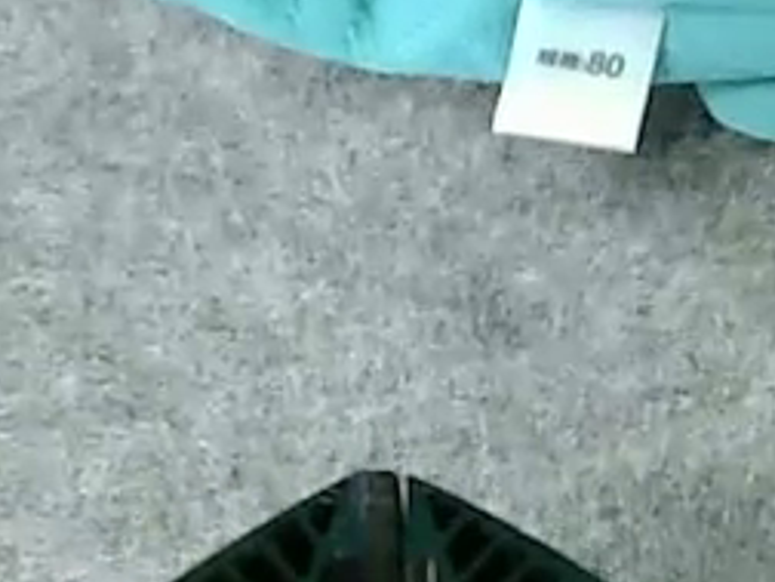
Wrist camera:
How far back from the lens is the small white tag? Roughly is fine. -> Measured from the camera, the small white tag is 14 cm away.
